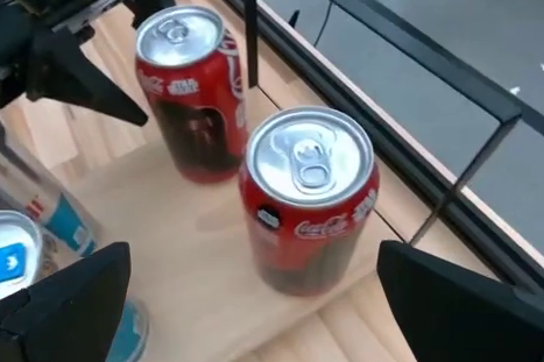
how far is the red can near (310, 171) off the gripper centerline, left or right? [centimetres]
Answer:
right by 2.7 cm
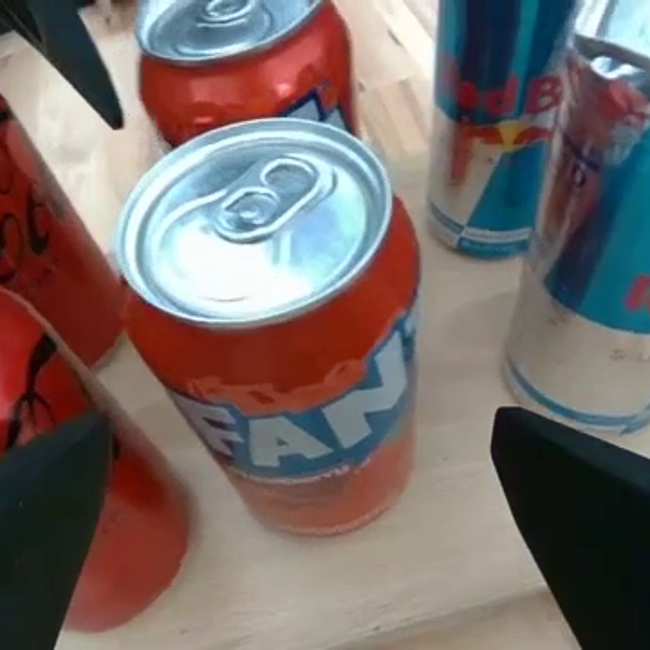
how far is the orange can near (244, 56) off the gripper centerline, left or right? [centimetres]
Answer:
left by 1.3 cm
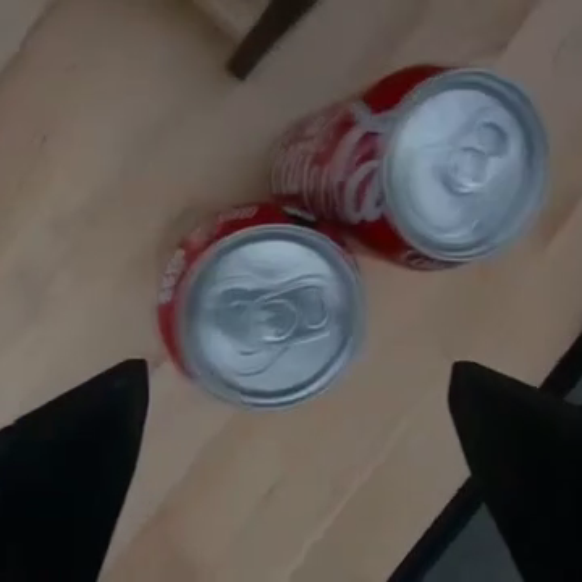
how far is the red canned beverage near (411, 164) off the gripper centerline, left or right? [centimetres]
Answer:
right by 3.6 cm
